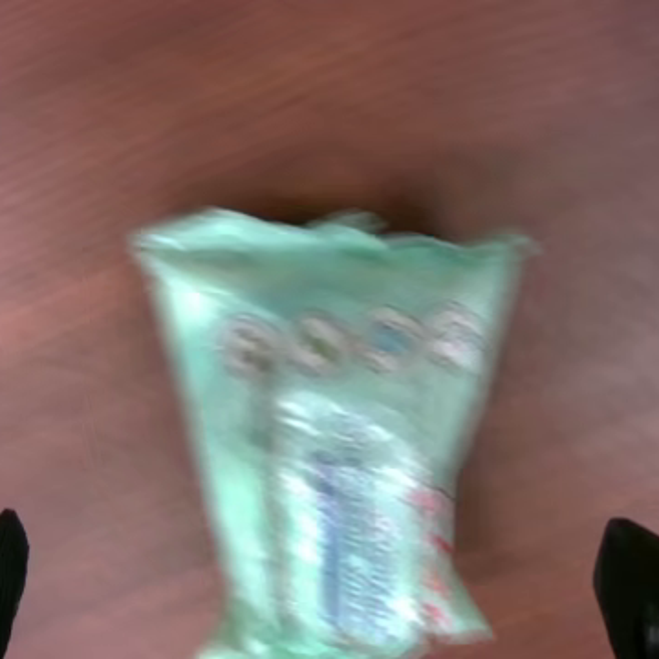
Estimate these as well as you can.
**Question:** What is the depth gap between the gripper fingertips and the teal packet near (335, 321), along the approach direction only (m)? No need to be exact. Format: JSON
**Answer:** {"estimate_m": 0.04}

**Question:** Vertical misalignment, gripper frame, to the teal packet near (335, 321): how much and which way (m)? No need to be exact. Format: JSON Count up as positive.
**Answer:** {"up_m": 0.02}

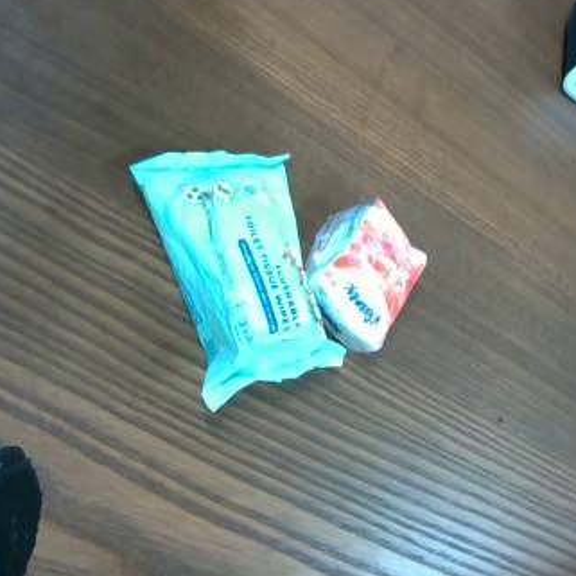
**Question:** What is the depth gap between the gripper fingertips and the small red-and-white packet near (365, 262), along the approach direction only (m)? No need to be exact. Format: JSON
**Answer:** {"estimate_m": 0.21}

